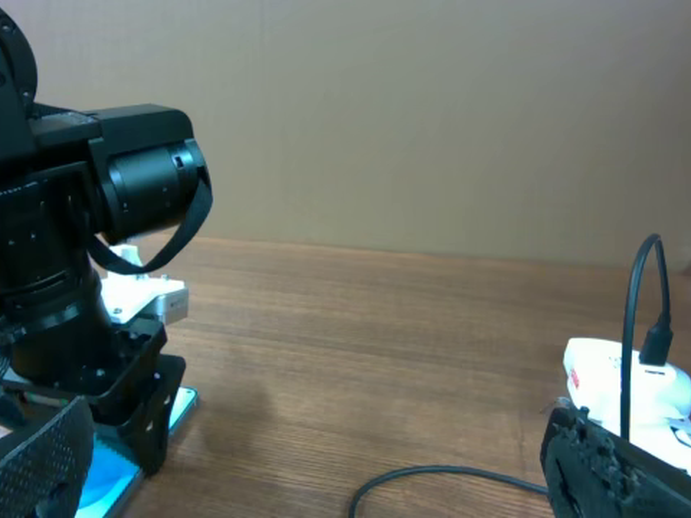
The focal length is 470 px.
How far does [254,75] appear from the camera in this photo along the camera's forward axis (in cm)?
58.1

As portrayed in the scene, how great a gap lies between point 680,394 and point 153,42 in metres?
0.649

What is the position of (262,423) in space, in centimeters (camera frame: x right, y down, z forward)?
(-6.3, 12.4, 34.8)

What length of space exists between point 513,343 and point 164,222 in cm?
33.9

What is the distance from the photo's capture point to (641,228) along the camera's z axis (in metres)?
0.586

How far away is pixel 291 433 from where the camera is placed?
0.340 meters

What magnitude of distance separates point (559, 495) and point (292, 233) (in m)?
0.589

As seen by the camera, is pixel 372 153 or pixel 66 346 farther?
pixel 372 153

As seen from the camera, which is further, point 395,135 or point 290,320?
point 395,135

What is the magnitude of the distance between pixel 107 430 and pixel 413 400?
0.747 feet

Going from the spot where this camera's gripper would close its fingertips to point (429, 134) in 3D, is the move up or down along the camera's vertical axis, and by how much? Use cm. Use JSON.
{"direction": "up", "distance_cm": 18.7}

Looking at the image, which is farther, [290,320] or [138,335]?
[290,320]

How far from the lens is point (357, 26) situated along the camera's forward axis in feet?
1.771

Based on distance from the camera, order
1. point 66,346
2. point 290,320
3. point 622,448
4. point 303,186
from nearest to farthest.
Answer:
point 622,448
point 66,346
point 290,320
point 303,186

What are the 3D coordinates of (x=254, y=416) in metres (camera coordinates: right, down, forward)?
(-0.070, 0.121, 0.354)

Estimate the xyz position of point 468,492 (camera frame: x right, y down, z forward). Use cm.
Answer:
(7.7, 14.8, 29.9)

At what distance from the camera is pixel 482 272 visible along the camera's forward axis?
58.7 centimetres

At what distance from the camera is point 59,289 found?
221 mm

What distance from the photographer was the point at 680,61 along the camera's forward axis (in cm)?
50.8

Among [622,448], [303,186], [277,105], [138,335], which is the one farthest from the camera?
[303,186]

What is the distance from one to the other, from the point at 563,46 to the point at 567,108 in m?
0.067

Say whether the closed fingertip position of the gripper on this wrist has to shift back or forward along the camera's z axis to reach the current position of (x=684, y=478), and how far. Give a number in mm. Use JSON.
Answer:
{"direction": "back", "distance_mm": 26}

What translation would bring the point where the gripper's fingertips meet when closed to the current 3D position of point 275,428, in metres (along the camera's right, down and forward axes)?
(-0.047, 0.091, 0.249)

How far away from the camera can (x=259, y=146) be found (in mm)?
618

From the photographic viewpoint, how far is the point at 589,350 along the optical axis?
384 mm

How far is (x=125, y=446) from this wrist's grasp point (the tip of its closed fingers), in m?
0.200
